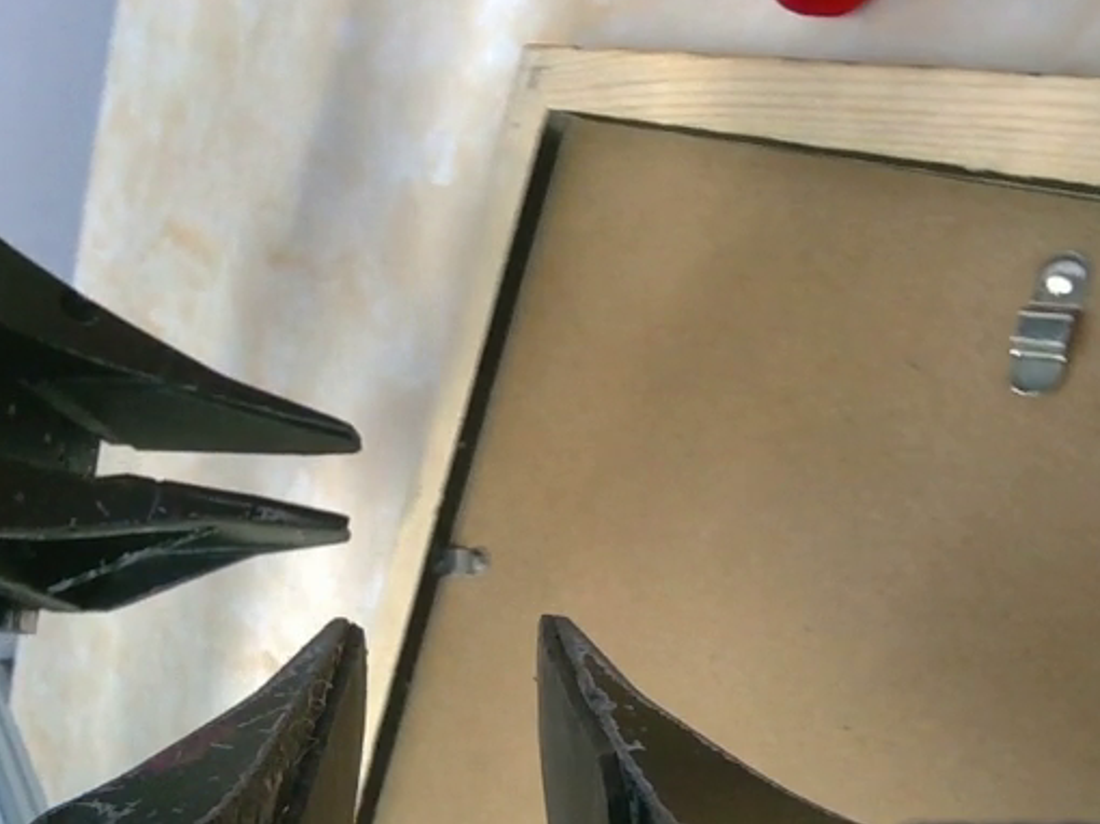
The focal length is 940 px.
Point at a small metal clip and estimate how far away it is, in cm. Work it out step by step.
Location: (1049, 316)
Edges: (1027, 394), (1067, 253)
Span in pixels = √((1067 − 1027)² + (394 − 253)²) = 147 px
Real span ≈ 2.3 cm
Distance from the camera = focal length × real span ÷ span in pixels = 940 × 2.3 ÷ 147 = 14.7 cm
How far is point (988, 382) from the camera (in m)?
0.157
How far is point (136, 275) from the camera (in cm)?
47.9
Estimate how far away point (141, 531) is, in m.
0.225
